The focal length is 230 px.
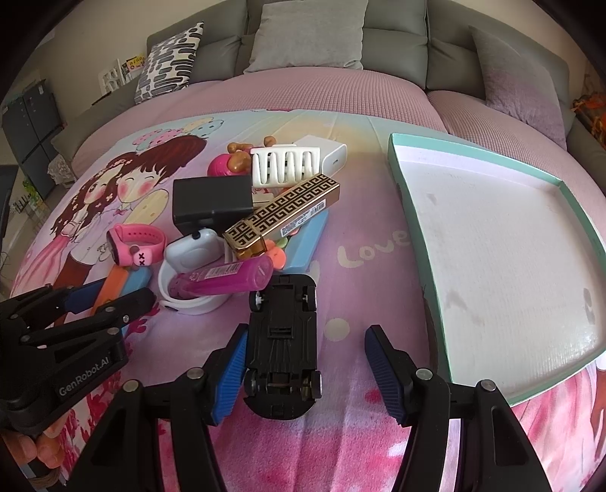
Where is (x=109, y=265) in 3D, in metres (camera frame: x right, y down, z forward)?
(-0.188, -0.002, 0.163)

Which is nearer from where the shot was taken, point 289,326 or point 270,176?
point 289,326

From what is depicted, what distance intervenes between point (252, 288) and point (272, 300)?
0.015 m

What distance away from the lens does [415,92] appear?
44.3cm

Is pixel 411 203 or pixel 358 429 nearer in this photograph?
pixel 358 429

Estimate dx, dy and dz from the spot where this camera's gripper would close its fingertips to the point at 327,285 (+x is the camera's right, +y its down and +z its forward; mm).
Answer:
(11, -25, 14)

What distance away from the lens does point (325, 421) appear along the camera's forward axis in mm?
98

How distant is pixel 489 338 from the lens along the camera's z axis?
0.108 meters

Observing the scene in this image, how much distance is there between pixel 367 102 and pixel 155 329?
45.9 centimetres

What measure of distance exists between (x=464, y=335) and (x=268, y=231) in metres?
0.132

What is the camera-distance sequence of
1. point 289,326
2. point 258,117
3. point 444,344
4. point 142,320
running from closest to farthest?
point 444,344
point 289,326
point 142,320
point 258,117

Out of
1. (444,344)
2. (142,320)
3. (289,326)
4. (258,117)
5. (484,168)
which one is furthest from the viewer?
(258,117)

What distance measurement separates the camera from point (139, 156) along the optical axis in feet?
0.881

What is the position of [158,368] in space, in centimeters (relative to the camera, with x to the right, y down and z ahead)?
(-9.4, 6.4, 11.6)

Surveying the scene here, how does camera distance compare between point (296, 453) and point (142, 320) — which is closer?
point (296, 453)

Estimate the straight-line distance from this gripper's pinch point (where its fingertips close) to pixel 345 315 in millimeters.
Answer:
23

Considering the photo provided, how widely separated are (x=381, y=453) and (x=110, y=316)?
0.530 feet

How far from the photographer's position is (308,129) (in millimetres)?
253

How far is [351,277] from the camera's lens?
14.5 cm

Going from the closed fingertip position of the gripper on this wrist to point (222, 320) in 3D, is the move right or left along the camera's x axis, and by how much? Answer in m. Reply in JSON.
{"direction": "left", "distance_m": 0.053}

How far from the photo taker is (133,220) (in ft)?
0.644

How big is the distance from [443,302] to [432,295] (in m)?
0.030

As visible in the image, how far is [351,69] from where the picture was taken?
1.698ft

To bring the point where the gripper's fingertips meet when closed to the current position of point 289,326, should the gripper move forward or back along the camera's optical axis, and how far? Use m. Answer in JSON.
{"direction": "back", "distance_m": 0.021}

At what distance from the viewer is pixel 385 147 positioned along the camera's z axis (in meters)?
0.224

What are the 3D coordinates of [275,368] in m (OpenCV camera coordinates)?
(-0.014, 0.044, 0.095)

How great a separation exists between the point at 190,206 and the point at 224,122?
267 mm
